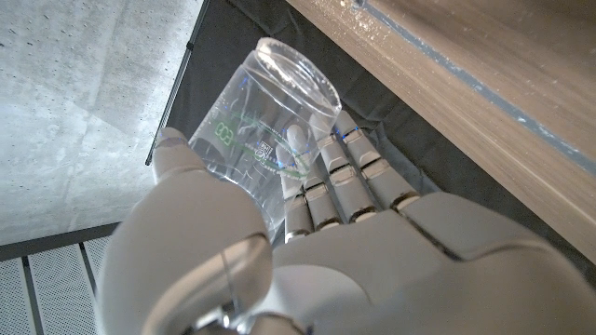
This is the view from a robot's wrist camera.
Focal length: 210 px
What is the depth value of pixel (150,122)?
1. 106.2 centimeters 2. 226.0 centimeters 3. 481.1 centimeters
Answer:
1.
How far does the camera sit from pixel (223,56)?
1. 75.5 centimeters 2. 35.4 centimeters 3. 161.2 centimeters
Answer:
1.
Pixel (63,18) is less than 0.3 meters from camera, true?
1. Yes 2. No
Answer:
2.
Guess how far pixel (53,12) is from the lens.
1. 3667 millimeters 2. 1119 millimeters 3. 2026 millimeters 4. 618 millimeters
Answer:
4.
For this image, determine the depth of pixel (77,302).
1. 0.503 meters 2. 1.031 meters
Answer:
2.
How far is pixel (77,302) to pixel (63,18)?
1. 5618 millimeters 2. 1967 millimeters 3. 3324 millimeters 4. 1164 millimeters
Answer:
4.
